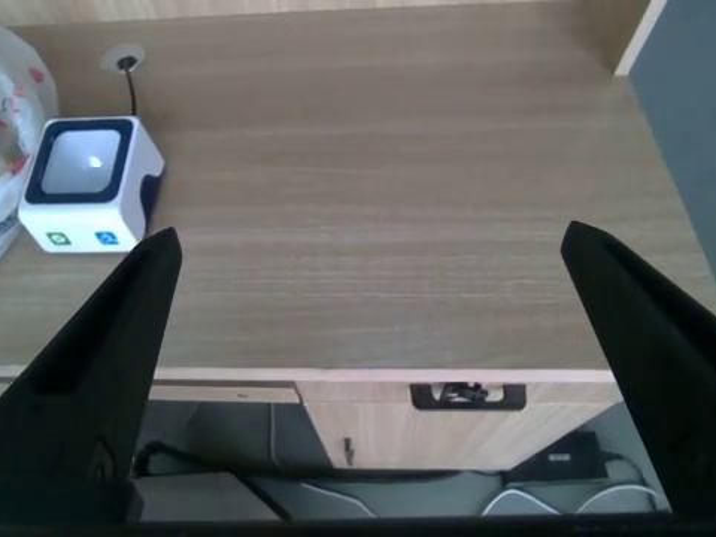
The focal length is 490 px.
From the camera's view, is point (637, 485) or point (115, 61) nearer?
point (115, 61)

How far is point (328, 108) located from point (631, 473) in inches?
38.11

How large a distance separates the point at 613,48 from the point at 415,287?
1.276ft

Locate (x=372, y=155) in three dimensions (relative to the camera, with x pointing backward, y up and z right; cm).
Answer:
(-49.3, 11.4, 1.3)

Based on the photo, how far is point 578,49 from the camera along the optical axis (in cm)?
58.2

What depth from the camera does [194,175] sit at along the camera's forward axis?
479 mm

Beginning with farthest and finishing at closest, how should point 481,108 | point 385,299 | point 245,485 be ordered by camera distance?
point 245,485
point 481,108
point 385,299

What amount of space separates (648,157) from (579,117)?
0.079 meters

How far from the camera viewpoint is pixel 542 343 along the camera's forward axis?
39.3 cm

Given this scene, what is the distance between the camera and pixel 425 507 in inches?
39.29

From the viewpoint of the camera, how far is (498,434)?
2.148 ft

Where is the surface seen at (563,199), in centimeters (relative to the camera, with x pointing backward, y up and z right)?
(-46.7, 6.5, 19.2)

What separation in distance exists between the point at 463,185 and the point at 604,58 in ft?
0.870

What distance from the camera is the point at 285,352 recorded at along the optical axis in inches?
15.01

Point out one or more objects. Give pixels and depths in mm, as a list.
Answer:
- scanner [87,170]: 415 mm

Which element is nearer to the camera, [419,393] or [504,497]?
[419,393]

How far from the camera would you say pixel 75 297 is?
40.6 centimetres

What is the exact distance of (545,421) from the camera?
1.939ft
